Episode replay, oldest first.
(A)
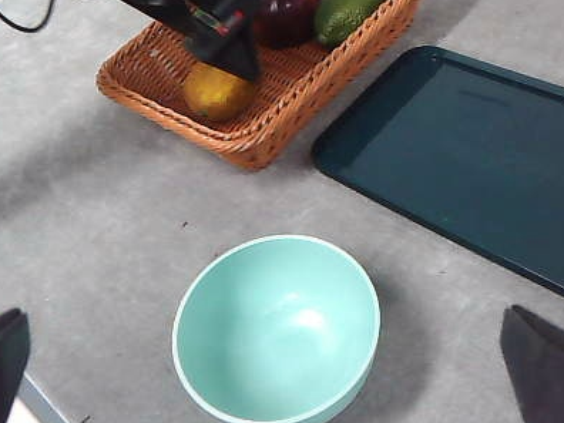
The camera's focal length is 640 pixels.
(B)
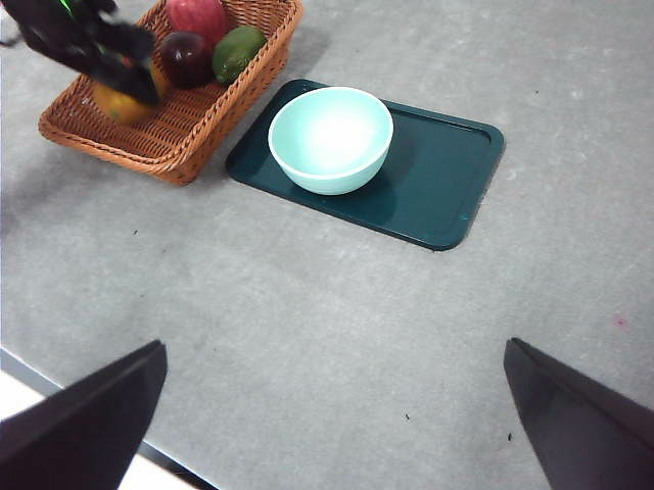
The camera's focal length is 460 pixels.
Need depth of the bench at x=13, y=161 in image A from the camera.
The camera is 593 mm from the bench at x=13, y=161 in image A.
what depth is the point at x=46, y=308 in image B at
Somewhere near 437 mm.
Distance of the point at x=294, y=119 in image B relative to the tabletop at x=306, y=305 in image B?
It comes to 190 mm.
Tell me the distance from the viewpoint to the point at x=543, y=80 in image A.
Somewhere near 507 mm.
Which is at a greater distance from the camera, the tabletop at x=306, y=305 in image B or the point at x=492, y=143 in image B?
The point at x=492, y=143 in image B, by depth.
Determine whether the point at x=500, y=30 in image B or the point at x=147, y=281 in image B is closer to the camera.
The point at x=147, y=281 in image B is nearer.
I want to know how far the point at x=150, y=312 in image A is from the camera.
It's roughly 458 mm from the lens.
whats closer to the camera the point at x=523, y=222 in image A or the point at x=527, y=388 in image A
the point at x=527, y=388 in image A
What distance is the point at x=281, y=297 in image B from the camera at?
Approximately 416 mm.
